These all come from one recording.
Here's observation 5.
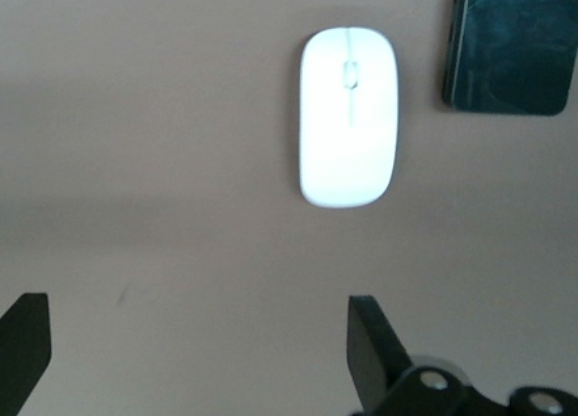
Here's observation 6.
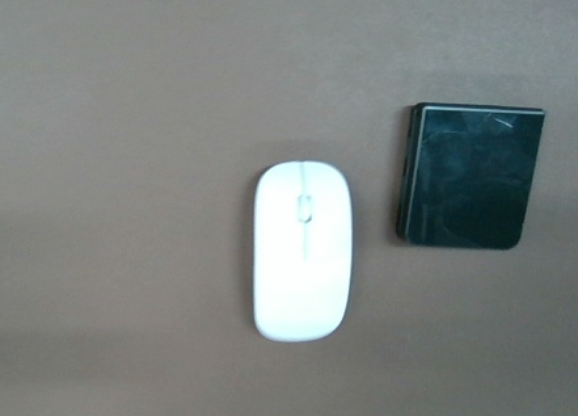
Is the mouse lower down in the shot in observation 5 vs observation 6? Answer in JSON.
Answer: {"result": "no"}
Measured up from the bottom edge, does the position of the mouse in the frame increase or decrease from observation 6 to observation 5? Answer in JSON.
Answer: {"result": "increase"}
